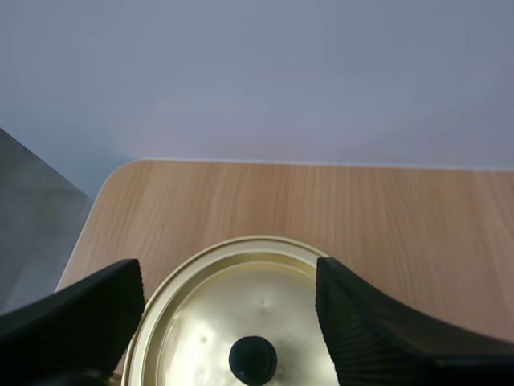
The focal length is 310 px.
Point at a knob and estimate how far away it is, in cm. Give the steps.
Pixel: (254, 359)
Edges: (228, 361), (277, 361)
Size in the image = 277 - 228 = 49 px
Real size ≈ 2.9 cm
Depth = focal length * real size / size in the image = 310 * 2.9 / 49 = 18.3 cm
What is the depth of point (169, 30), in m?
0.23
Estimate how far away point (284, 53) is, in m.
0.23
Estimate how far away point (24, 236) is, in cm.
121.4
